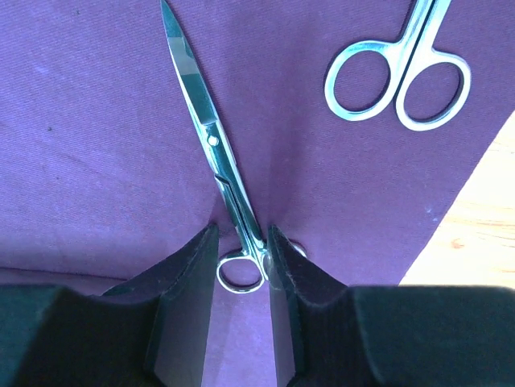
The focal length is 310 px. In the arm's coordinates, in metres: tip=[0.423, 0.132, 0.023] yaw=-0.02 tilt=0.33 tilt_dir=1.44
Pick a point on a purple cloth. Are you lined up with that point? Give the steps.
Purple cloth: pixel (108, 187)
Going straight down, the gripper lands at: (241, 232)
Error right in the image: about -0.057 m
Error up in the image: about 0.026 m
Image right, in the arm's axes = (cos(yaw), sin(yaw)) = (cos(-0.02), sin(-0.02)) = (1.000, -0.020)
Image up, in the arm's axes = (-sin(yaw), cos(yaw)) = (0.020, 1.000)
Move = error right * image right + error up * image up = -0.057 * (1.000, -0.020) + 0.026 * (0.020, 1.000) = (-0.056, 0.027) m
New position = tip + move = (0.423, 0.132) + (-0.056, 0.027) = (0.367, 0.159) m
Distance to move = sqrt((-0.056)^2 + 0.027^2) = 0.062 m
Lined up (within 0.02 m)? 0.062 >= 0.02, so no
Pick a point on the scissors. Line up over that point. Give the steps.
Scissors: pixel (408, 56)
Going straight down, the gripper lands at: (241, 232)
Error right in the image: about 0.060 m
Error up in the image: about 0.078 m
Image right, in the arm's axes = (cos(yaw), sin(yaw)) = (cos(-0.02), sin(-0.02)) = (1.000, -0.020)
Image up, in the arm's axes = (-sin(yaw), cos(yaw)) = (0.020, 1.000)
Move = error right * image right + error up * image up = 0.060 * (1.000, -0.020) + 0.078 * (0.020, 1.000) = (0.062, 0.077) m
New position = tip + move = (0.423, 0.132) + (0.062, 0.077) = (0.485, 0.209) m
Distance to move = sqrt(0.062^2 + 0.077^2) = 0.099 m
Lined up before the move (within 0.02 m)? 0.099 >= 0.02, so no
